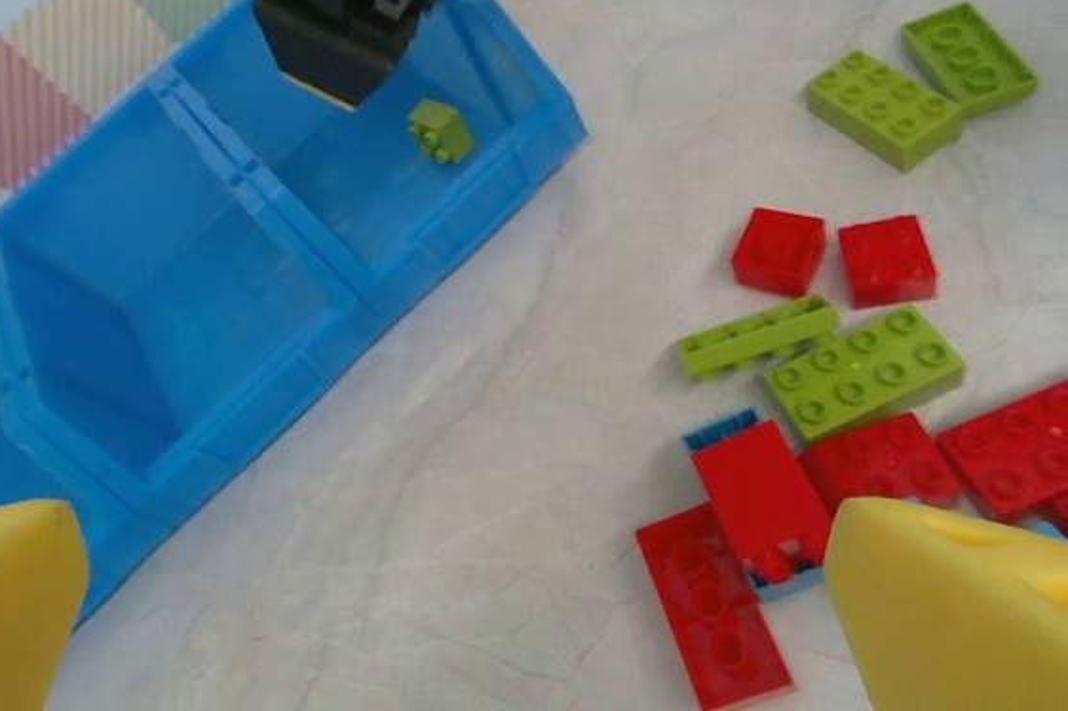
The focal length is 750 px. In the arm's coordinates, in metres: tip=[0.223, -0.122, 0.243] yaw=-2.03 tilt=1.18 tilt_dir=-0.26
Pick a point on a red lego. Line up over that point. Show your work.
Red lego: at (723, 639)
Where the gripper would land: below the picture
Error right in the picture ≈ 0.006 m
Error up in the picture ≈ 0.026 m
Picture right, in the arm's axes = (cos(yaw), sin(yaw)) = (cos(-2.03), sin(-2.03)) = (-0.443, -0.896)
Picture up, in the arm's axes = (-sin(yaw), cos(yaw)) = (0.896, -0.443)
Move = error right · picture right + error up · picture up = 0.006 · (-0.443, -0.896) + 0.026 · (0.896, -0.443) = (0.021, -0.017) m
Target = tip + move = (0.223, -0.122) + (0.021, -0.017) = (0.244, -0.139) m
Distance to move = √(0.021² + (-0.017)²) = 0.027 m
Lined up to begin with (within 0.02 m)? 0.027 ≥ 0.02, so no
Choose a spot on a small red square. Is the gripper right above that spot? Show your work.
Small red square: at (888, 259)
Where the gripper would land: below the picture
Error right in the picture ≈ 0.104 m
Error up in the picture ≈ 0.161 m
Picture right, in the arm's axes = (cos(yaw), sin(yaw)) = (cos(-2.03), sin(-2.03)) = (-0.443, -0.896)
Picture up, in the arm's axes = (-sin(yaw), cos(yaw)) = (0.896, -0.443)
Move = error right · picture right + error up · picture up = 0.104 · (-0.443, -0.896) + 0.161 · (0.896, -0.443) = (0.098, -0.165) m
Target = tip + move = (0.223, -0.122) + (0.098, -0.165) = (0.321, -0.287) m
Distance to move = √(0.098² + (-0.165)²) = 0.192 m
Lined up (within 0.02 m)? 0.192 ≥ 0.02, so no
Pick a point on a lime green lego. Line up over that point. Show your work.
Lime green lego: at (863, 97)
Where the gripper would land: below the picture
Error right in the picture ≈ 0.124 m
Error up in the picture ≈ 0.252 m
Picture right, in the arm's axes = (cos(yaw), sin(yaw)) = (cos(-2.03), sin(-2.03)) = (-0.443, -0.896)
Picture up, in the arm's axes = (-sin(yaw), cos(yaw)) = (0.896, -0.443)
Move = error right · picture right + error up · picture up = 0.124 · (-0.443, -0.896) + 0.252 · (0.896, -0.443) = (0.171, -0.223) m
Target = tip + move = (0.223, -0.122) + (0.171, -0.223) = (0.394, -0.345) m
Distance to move = √(0.171² + (-0.223)²) = 0.281 m
Lined up to begin with (within 0.02 m)? 0.281 ≥ 0.02, so no
